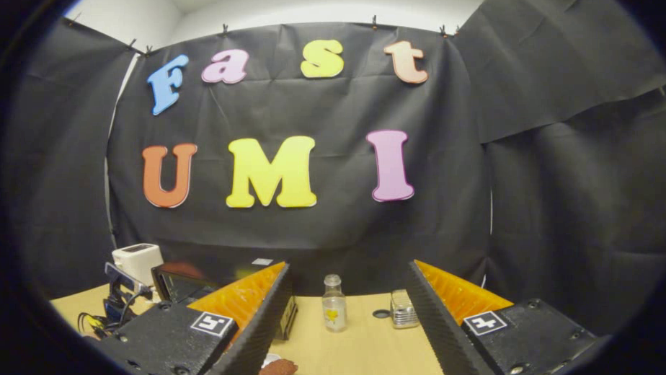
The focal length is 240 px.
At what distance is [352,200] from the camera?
2.822 feet

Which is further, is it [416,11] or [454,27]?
[416,11]

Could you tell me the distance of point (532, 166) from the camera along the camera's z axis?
559mm

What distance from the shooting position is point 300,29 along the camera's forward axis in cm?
92.4

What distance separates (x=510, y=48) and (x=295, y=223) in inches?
46.33

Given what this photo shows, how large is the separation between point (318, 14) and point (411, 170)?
1188 mm

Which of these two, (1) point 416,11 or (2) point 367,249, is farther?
(1) point 416,11

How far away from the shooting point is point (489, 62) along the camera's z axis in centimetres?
67.8

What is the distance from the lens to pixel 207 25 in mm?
1264

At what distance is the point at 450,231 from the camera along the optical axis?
82.4 centimetres

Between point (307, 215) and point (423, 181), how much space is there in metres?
0.47

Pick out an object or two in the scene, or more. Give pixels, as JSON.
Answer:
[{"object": "meat", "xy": [278, 368]}]

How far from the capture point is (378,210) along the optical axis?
854mm

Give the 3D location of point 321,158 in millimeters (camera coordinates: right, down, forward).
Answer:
(-46, -126, 877)

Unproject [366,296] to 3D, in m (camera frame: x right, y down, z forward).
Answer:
(0.114, 0.445, 0.743)

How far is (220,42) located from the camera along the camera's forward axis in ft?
2.90

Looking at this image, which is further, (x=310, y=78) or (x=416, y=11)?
(x=416, y=11)

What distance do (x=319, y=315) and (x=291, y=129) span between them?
77.1 cm
